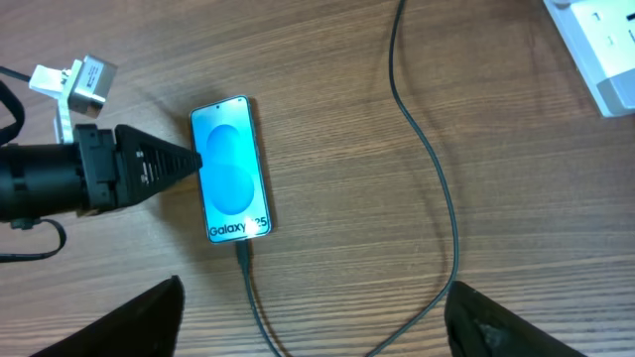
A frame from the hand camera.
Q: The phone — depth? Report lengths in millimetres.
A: ~337 millimeters
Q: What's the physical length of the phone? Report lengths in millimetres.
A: ~144 millimeters
